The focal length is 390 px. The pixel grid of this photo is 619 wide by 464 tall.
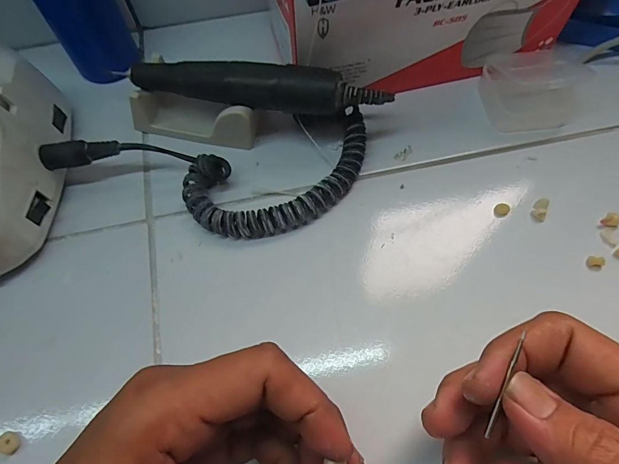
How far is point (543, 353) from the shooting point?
0.490 feet

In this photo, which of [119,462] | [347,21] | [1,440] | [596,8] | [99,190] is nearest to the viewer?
[119,462]

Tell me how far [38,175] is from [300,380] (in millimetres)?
206

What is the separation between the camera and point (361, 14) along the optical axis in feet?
0.78

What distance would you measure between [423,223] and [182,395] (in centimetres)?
68.9

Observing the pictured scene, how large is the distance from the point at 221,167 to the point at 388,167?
114 millimetres

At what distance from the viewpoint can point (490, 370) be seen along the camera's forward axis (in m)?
0.14

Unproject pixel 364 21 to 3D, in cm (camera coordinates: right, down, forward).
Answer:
(3.3, -12.7, 24.2)

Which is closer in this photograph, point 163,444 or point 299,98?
point 163,444

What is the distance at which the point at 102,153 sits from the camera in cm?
24.4

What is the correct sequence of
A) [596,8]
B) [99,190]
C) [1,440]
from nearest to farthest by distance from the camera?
[1,440] < [99,190] < [596,8]

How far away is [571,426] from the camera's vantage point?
12.8 cm

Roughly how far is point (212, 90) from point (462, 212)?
23.47 inches

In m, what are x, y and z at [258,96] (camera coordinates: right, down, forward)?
(-0.032, -0.086, 0.253)

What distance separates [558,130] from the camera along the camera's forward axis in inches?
11.21

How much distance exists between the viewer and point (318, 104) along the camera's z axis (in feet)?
0.81

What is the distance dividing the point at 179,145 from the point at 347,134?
0.13 m

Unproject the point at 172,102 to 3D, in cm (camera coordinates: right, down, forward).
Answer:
(-10.2, -9.7, 29.7)

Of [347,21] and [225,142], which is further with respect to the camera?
[225,142]

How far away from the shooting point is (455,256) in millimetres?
767

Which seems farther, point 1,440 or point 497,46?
point 497,46

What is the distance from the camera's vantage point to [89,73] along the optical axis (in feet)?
1.02

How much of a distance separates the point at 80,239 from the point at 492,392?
249 millimetres
